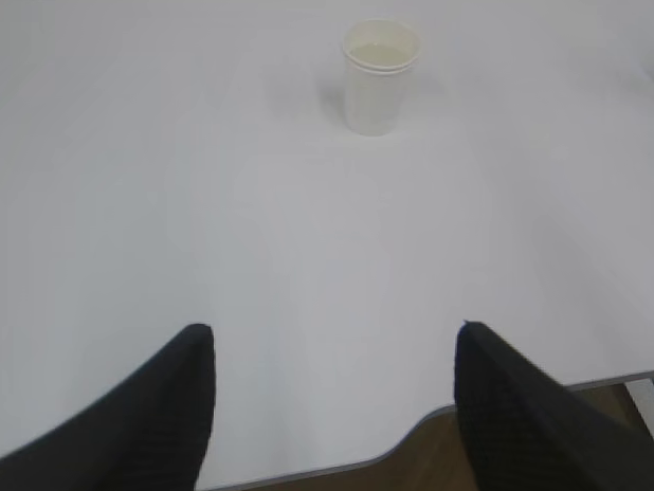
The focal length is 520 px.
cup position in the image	(x=379, y=75)
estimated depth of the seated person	not in the image
